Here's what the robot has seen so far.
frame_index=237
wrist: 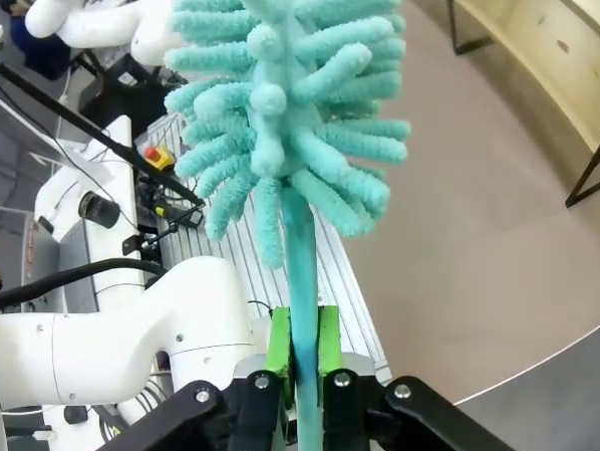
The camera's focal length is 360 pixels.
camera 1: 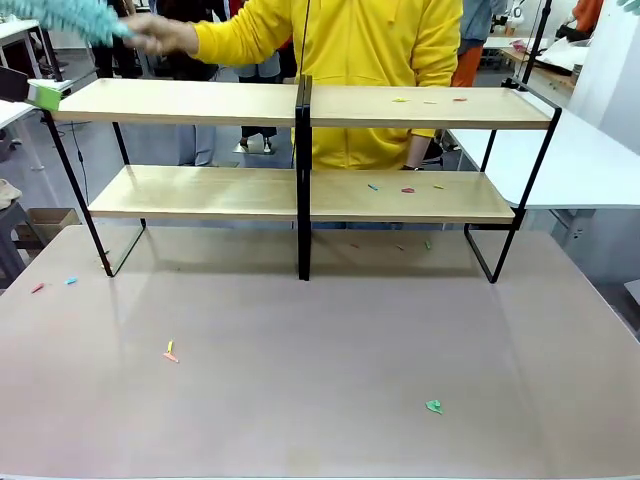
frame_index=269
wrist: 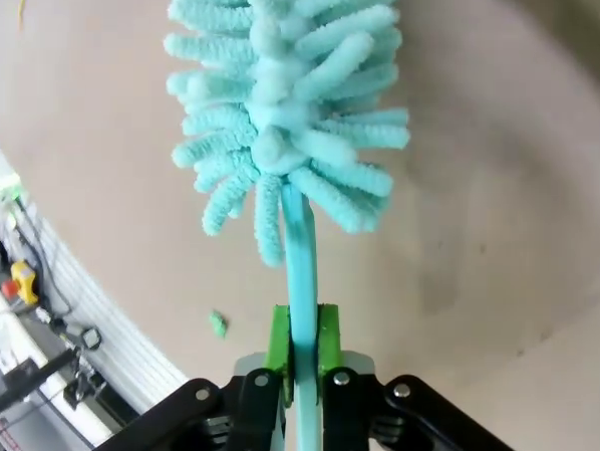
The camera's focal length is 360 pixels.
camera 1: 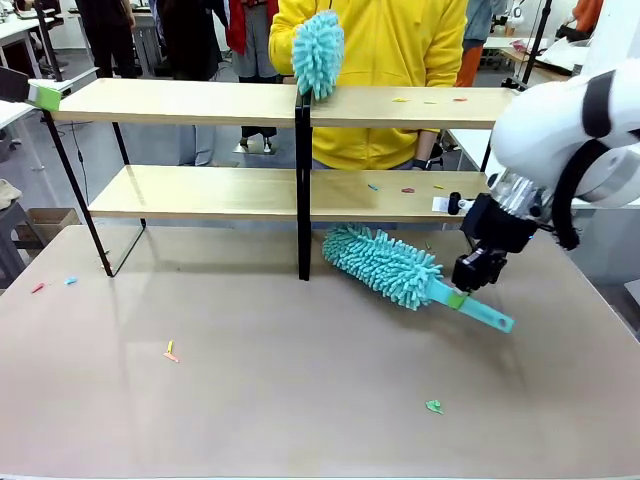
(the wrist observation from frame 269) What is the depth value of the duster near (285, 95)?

~0.089m.

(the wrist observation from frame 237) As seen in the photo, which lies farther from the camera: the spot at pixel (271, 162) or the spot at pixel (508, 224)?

The spot at pixel (508, 224).

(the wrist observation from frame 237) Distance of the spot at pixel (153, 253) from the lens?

~0.978m.

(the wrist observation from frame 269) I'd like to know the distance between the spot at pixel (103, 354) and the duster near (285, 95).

~0.800m.

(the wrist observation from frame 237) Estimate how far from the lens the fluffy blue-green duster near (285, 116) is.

~0.091m.

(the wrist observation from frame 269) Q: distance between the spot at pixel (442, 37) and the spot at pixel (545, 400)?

~0.259m.

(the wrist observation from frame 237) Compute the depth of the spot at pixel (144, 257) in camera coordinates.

~0.959m.

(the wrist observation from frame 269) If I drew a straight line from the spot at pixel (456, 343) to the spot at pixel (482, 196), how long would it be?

~0.102m.

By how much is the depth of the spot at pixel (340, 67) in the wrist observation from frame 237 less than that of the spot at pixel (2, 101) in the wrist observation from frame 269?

0.280m.

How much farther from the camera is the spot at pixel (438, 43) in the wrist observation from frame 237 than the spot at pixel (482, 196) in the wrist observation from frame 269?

0.515m.

